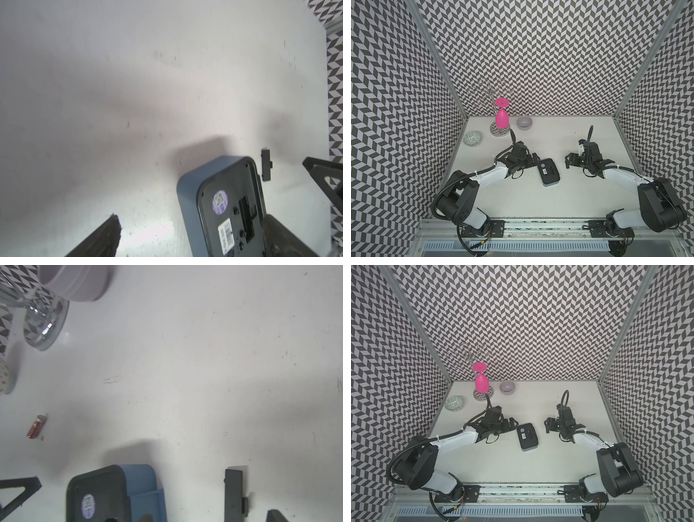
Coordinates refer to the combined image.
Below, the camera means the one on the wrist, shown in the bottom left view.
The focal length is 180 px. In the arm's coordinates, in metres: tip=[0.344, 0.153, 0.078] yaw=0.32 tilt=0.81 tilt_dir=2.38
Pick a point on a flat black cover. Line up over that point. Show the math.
Flat black cover: at (234, 506)
Where the gripper would land: (226, 498)
Gap right in the image ≈ 0.007 m
Gap up in the image ≈ -0.005 m
Image right, in the arm's axes = (cos(yaw), sin(yaw)) = (cos(0.32), sin(0.32)) = (0.949, 0.315)
Image up, in the arm's axes = (-sin(yaw), cos(yaw)) = (-0.315, 0.949)
Move = gap right * image right + gap up * image up = 0.007 * (0.949, 0.315) + (-0.005) * (-0.315, 0.949) = (0.008, -0.003) m
Goal = tip + move = (0.344, 0.153) + (0.008, -0.003) = (0.352, 0.150) m
Length of the move = sqrt(0.008^2 + (-0.003)^2) = 0.009 m
Lined up before the move (within 0.02 m)? 0.009 < 0.02, so yes
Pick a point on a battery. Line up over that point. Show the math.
Battery: at (37, 426)
Where the gripper would land: (226, 498)
Gap right in the image ≈ -0.342 m
Gap up in the image ≈ 0.085 m
Image right, in the arm's axes = (cos(yaw), sin(yaw)) = (cos(0.32), sin(0.32)) = (0.949, 0.315)
Image up, in the arm's axes = (-sin(yaw), cos(yaw)) = (-0.315, 0.949)
Move = gap right * image right + gap up * image up = -0.342 * (0.949, 0.315) + 0.085 * (-0.315, 0.949) = (-0.351, -0.027) m
Goal = tip + move = (0.344, 0.153) + (-0.351, -0.027) = (-0.007, 0.126) m
Length of the move = sqrt((-0.351)^2 + (-0.027)^2) = 0.352 m
Lined up before the move (within 0.02 m)? 0.352 >= 0.02, so no
